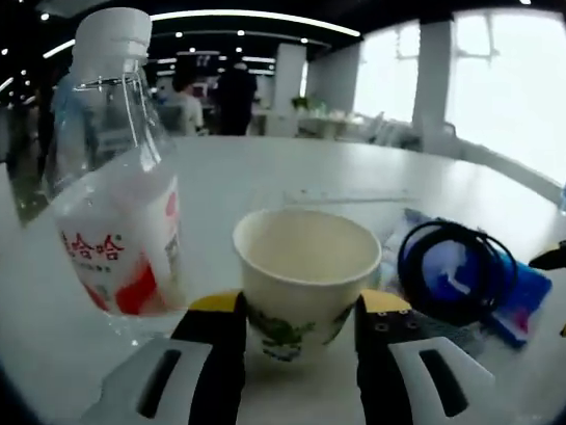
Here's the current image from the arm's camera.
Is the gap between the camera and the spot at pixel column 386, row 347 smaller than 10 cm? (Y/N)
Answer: Y.
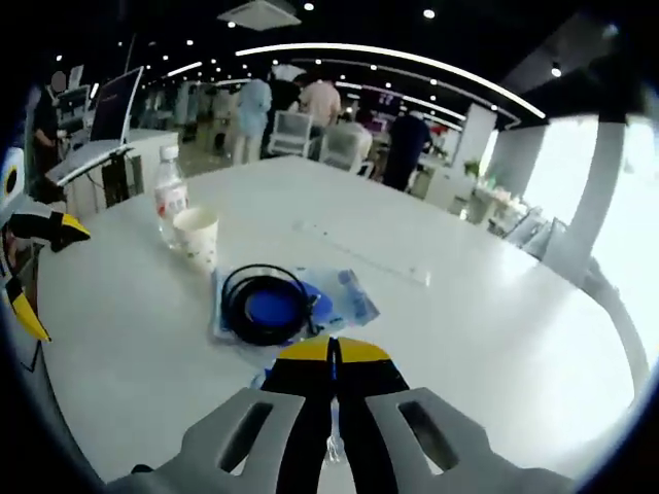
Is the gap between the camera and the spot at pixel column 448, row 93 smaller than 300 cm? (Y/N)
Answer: N.
